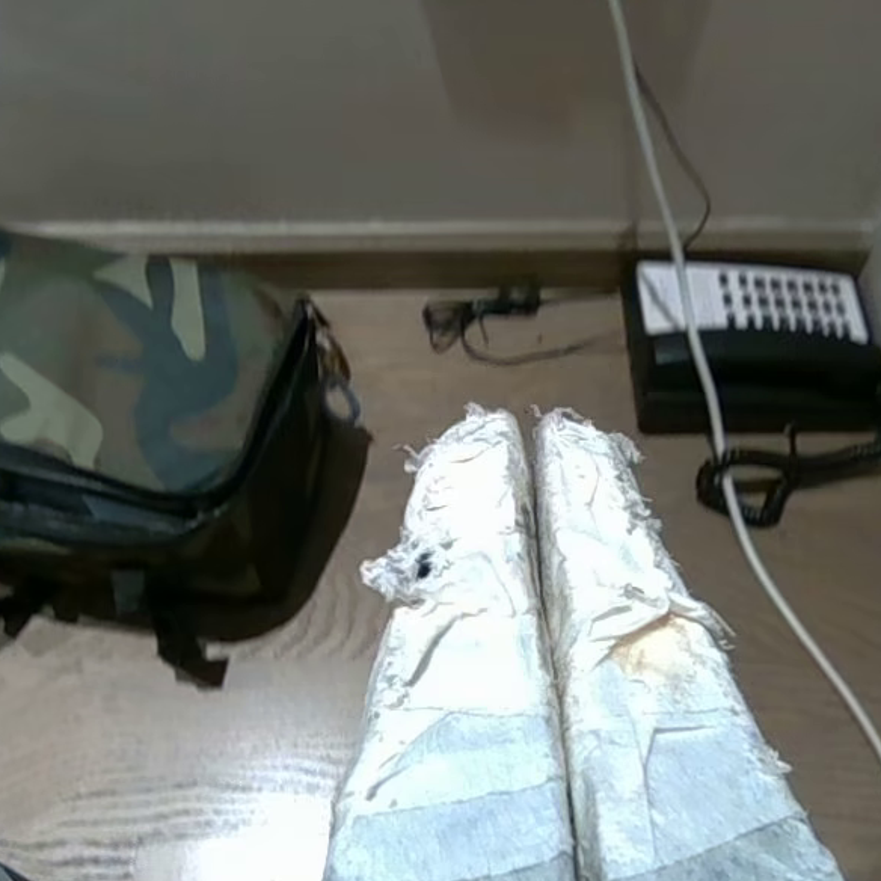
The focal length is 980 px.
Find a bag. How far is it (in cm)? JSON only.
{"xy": [62, 352], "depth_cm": 67.0}
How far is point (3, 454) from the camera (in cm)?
64.8
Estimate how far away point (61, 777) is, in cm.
71.2
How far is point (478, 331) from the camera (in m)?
0.91
